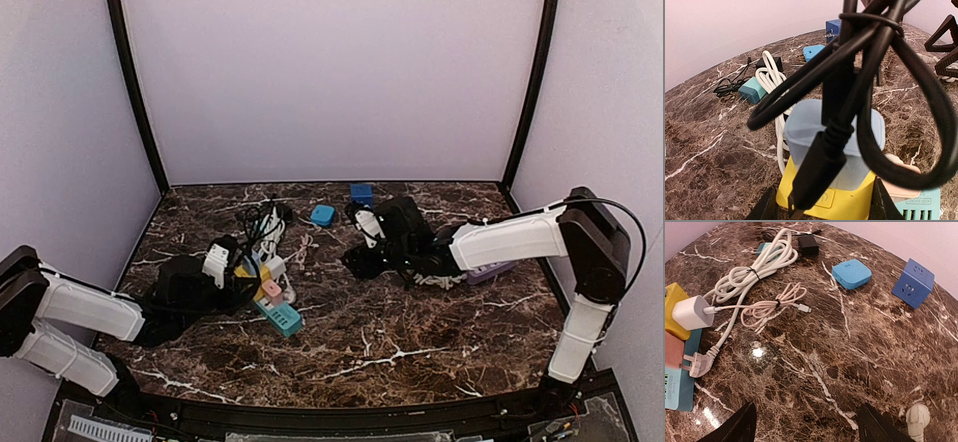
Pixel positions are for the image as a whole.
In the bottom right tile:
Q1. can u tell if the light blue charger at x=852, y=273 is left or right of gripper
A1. right

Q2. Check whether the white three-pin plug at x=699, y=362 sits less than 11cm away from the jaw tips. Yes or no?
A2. no

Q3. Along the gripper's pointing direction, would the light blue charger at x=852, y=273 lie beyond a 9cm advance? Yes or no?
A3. yes

